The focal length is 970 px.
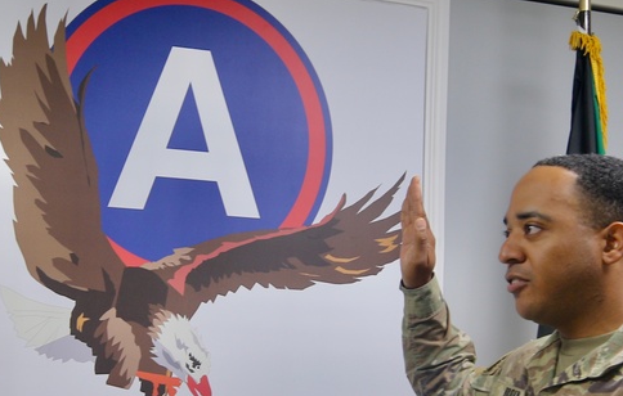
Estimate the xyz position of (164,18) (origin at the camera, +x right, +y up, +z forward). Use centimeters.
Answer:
(-39, 47, 256)

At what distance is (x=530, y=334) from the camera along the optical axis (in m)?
2.86

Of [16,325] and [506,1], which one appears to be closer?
[16,325]

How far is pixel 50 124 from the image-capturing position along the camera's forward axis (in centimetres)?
241

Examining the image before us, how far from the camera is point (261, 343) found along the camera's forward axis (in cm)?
254

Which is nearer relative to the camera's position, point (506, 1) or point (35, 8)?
point (35, 8)

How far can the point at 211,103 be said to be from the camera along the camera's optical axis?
258 cm

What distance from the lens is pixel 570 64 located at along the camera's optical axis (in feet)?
9.96

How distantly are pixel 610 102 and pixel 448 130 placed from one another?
57 centimetres

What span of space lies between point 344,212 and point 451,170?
36cm

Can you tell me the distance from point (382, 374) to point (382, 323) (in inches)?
5.5

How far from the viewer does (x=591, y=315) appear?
1.88 m

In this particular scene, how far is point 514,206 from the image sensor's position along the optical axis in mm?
1961

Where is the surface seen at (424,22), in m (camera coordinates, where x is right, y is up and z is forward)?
(0.32, 0.50, 2.83)

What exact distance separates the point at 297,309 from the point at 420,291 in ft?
1.63

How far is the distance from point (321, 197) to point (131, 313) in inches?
24.2

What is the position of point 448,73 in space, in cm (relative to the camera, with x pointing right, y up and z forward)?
(39, 36, 286)

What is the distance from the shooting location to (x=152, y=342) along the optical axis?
7.98ft

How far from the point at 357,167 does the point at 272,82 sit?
13.1 inches

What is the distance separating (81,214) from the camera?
7.91 ft

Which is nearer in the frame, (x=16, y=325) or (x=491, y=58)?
(x=16, y=325)
